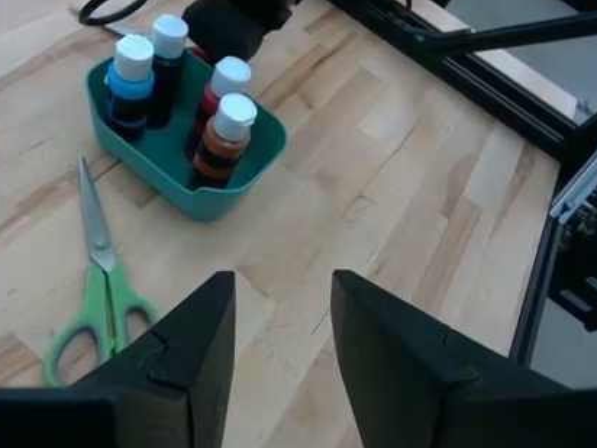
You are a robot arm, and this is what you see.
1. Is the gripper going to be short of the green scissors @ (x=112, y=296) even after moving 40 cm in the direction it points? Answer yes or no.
No
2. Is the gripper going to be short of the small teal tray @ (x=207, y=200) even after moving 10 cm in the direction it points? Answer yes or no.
Yes
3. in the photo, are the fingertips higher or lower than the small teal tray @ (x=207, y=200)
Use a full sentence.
In the photo, the fingertips appear lower than the small teal tray @ (x=207, y=200).
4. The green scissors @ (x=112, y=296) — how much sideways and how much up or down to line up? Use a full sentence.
The lateral and vertical move bringing the gripper in line with the green scissors @ (x=112, y=296) is 10.1 cm to the left and 11.4 cm down.
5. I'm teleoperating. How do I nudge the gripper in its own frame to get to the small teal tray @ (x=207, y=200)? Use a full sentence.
The TCP reaches the small teal tray @ (x=207, y=200) after a tool-frame translation of 3.7 cm to the left, 6.0 cm down and 23.4 cm forward.
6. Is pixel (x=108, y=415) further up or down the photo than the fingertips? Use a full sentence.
Pixel (x=108, y=415) is further down in the photo.
